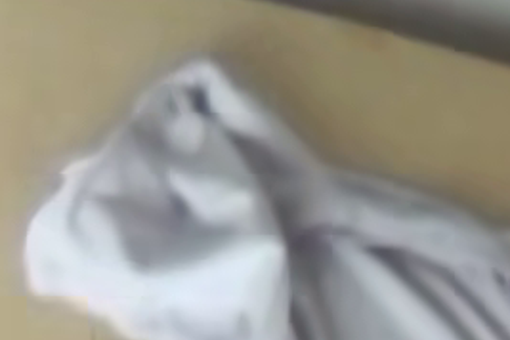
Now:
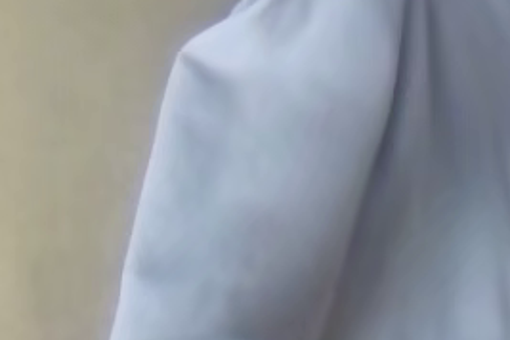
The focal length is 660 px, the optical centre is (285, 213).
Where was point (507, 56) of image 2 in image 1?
out of view
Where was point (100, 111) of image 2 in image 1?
out of view
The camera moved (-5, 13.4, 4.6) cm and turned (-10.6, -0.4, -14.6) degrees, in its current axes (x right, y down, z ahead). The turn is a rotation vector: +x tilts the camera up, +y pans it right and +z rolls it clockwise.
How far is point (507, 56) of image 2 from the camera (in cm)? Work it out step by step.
Match in image 1: out of view, so can't triangulate
Depth: about 33.5 cm
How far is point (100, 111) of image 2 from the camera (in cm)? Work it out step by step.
Match in image 1: out of view, so can't triangulate
Depth: about 22.0 cm
